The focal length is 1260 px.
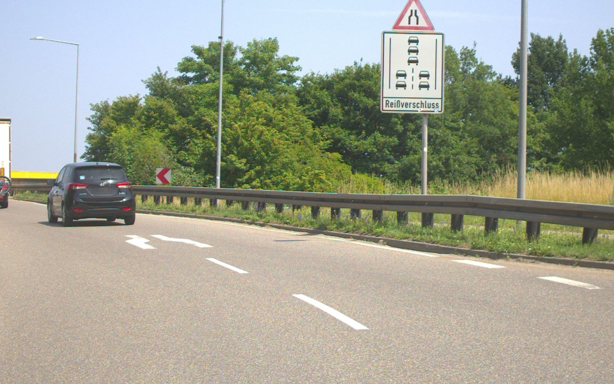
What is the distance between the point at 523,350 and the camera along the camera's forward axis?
979cm

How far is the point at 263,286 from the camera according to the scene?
14.8 meters

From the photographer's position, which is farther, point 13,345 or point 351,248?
point 351,248

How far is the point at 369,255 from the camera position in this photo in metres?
18.9

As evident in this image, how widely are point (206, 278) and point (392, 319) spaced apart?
15.1ft

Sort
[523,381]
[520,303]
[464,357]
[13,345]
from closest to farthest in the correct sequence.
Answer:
[523,381] < [464,357] < [13,345] < [520,303]

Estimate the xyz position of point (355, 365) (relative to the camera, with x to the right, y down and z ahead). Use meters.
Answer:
(0.35, 1.26, 9.26)

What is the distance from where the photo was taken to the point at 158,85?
6902 centimetres

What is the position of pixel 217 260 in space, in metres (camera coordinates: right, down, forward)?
(-1.30, 1.00, 18.47)

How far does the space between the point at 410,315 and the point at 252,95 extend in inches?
1820

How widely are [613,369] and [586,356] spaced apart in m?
0.50

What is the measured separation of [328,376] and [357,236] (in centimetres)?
1524

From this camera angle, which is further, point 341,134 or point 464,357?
point 341,134

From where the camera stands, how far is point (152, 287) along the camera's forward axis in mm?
14890

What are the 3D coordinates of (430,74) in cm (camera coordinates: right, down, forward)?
(244, -230, 2502)

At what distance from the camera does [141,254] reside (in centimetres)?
2014

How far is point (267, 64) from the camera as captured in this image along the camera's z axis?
72512 mm

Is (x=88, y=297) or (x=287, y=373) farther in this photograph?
(x=88, y=297)

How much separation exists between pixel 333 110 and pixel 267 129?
12.1m

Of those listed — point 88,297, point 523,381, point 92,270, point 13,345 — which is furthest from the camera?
point 92,270

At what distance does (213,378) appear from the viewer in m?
8.87

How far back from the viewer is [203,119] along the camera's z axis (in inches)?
2614

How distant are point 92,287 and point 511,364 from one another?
277 inches
